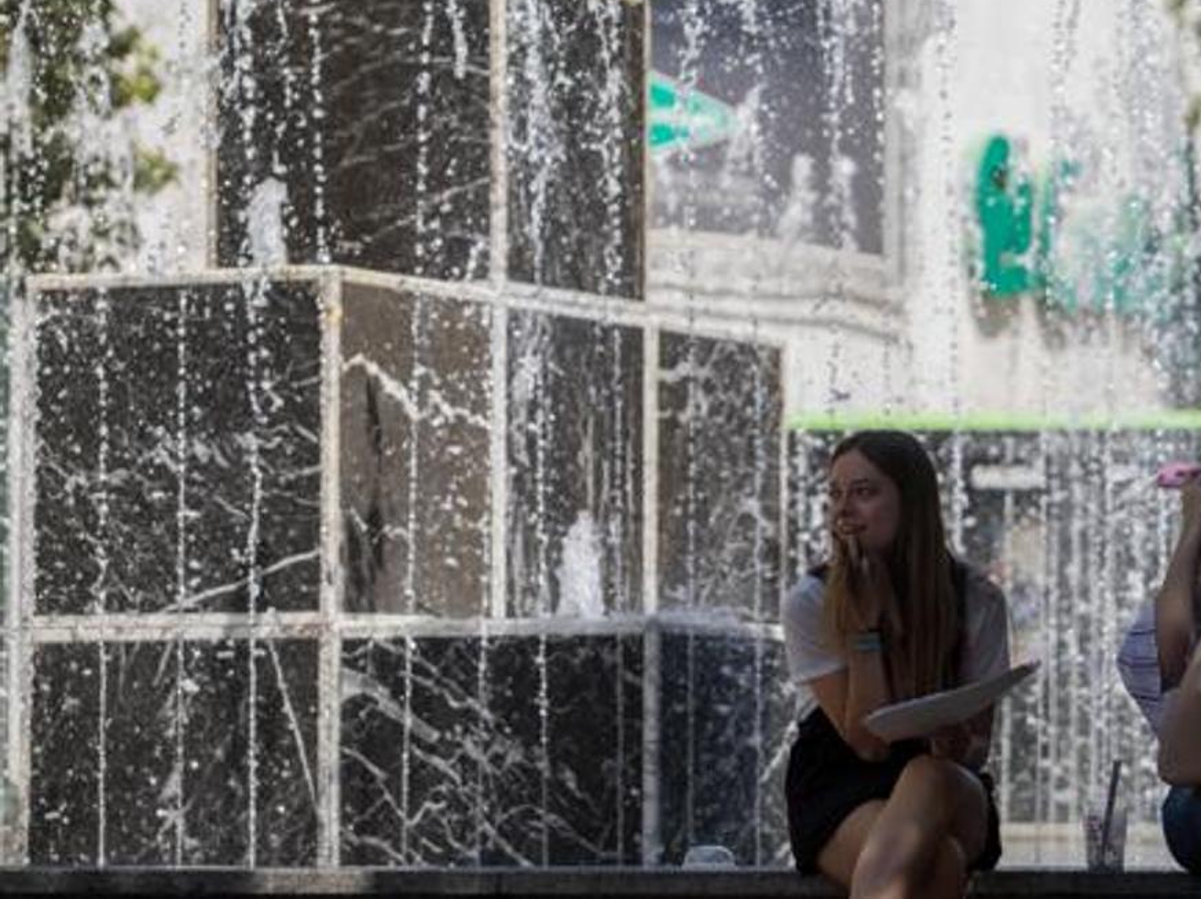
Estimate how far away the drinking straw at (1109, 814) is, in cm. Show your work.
Edges: (1116, 760), (1102, 868)
True span ~ 20.0 cm
Span in pixels = sqrt((1116 - 1102)**2 + (868 - 760)**2) = 109 px
Focal length ~ 4490 px
Distance from the camera = focal length * true span / span in pixels = 4490 * 20.0 / 109 = 823.9 cm
